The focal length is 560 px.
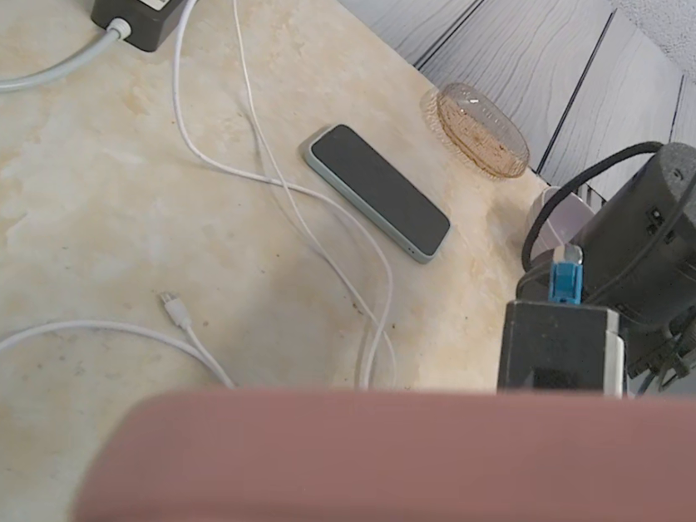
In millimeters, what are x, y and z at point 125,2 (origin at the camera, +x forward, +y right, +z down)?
(462, -160, -184)

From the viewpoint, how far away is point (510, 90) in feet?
2.505

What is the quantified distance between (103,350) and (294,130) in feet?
0.804

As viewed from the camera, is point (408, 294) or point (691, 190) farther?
point (408, 294)

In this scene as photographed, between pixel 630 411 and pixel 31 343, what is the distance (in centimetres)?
34.0

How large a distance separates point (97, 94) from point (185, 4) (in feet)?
0.384

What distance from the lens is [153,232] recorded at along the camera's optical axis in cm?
40.1

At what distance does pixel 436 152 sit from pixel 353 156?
0.136 metres

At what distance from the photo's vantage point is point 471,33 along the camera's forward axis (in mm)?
732

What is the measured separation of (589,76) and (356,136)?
0.410 metres

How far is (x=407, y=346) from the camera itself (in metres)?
0.447

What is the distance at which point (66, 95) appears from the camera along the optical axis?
0.427 metres

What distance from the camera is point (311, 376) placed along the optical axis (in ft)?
1.296

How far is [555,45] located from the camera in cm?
72.1

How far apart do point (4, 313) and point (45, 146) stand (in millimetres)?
111

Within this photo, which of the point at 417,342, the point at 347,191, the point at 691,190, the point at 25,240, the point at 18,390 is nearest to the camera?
the point at 691,190

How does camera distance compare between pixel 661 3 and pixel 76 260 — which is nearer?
pixel 76 260

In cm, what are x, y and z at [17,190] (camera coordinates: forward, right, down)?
(37.4, -18.4, -4.0)

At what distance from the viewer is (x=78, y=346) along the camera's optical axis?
0.343m

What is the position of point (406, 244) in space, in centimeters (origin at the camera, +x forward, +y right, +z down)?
(50.2, 5.6, -1.3)

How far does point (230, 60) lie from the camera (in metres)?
0.524

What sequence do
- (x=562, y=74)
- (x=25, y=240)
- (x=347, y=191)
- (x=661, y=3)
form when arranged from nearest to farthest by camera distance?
1. (x=25, y=240)
2. (x=347, y=191)
3. (x=661, y=3)
4. (x=562, y=74)

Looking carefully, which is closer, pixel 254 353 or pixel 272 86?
pixel 254 353
